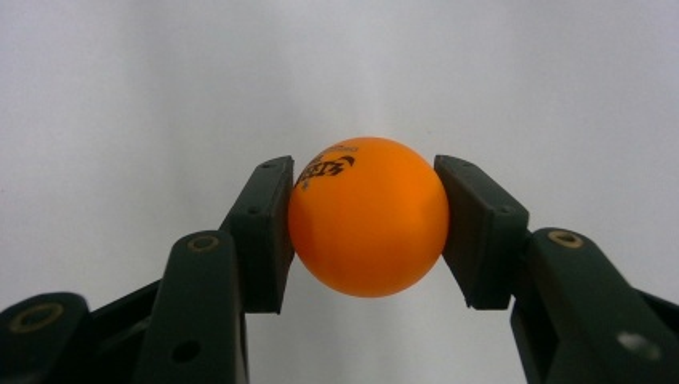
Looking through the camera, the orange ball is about 3 in away.
